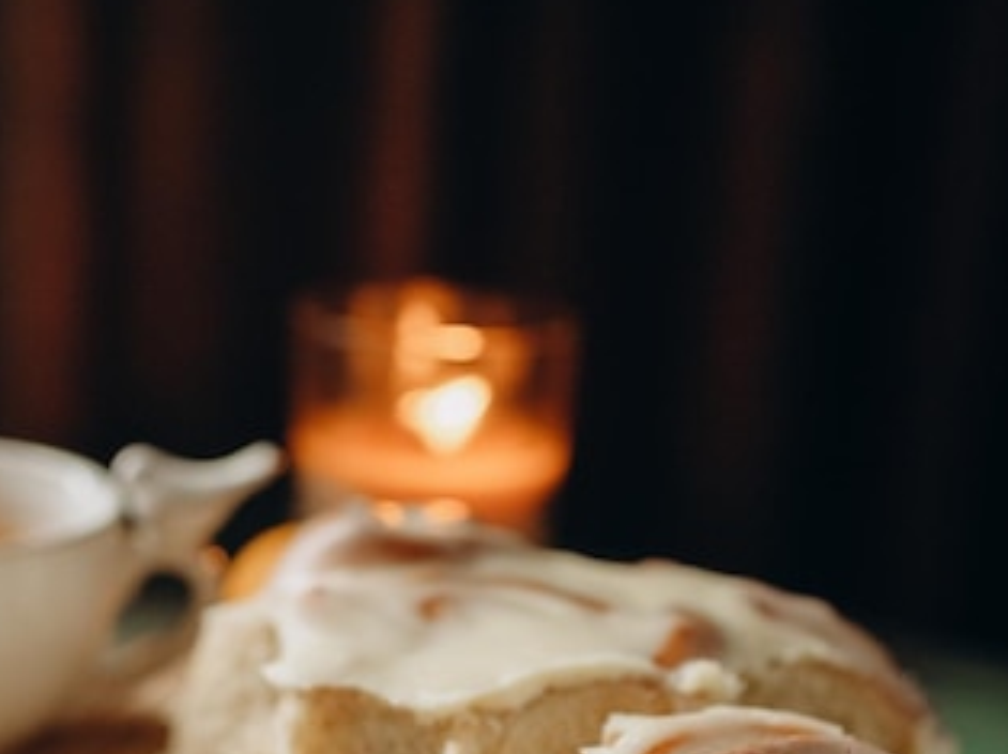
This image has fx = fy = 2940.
Query: The candle in glass holder — how wide is it in reality in metres?
Result: 0.071 meters
Query: what is distance of the candle in glass holder to the camera
Use metres.
Result: 0.728 meters
Query: In this picture, how far from the camera is the cinnamon roll at (479,713) in metres?
Result: 0.537 meters
